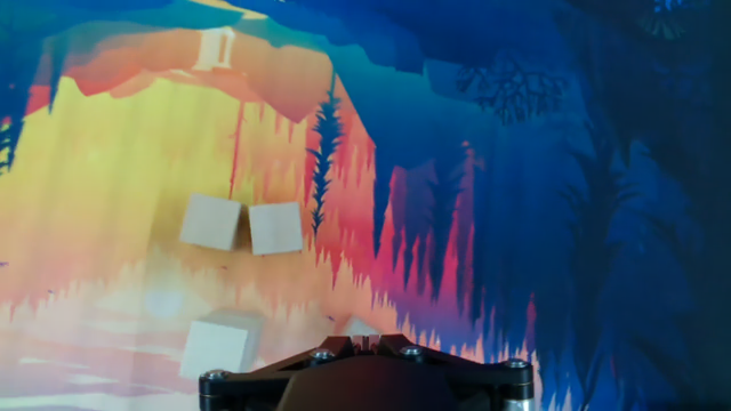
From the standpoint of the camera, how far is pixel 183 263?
0.34 meters

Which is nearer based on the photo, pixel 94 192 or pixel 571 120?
pixel 94 192

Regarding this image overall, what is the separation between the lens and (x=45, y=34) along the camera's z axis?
338 mm

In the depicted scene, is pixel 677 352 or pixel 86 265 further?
pixel 677 352

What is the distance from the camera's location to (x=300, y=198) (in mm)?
346

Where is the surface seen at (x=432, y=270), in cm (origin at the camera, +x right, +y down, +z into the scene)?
(4.2, 3.9, 35.0)

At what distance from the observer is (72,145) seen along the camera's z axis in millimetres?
334

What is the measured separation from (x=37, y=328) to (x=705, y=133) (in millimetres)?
474

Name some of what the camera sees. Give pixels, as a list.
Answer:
- block [364, 327]

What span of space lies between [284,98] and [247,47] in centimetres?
4.3

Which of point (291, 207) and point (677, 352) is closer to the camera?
point (291, 207)

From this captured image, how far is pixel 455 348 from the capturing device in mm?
348

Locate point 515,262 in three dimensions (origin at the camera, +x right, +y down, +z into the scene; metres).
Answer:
(0.100, 0.034, 0.356)

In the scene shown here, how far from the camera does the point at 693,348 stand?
362 millimetres

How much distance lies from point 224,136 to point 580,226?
252 mm

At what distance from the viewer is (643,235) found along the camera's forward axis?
366 mm

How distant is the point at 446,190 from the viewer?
35.5cm

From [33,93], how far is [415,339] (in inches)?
11.70
